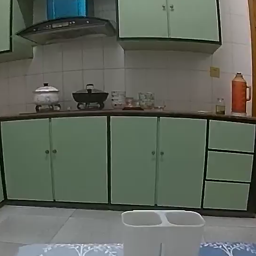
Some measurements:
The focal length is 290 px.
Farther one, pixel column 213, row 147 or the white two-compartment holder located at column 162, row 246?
pixel column 213, row 147

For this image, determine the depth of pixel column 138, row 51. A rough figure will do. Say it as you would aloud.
nine feet

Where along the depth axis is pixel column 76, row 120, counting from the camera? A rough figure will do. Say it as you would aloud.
seven feet

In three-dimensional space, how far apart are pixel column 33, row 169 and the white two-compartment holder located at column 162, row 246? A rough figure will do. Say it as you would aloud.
six feet

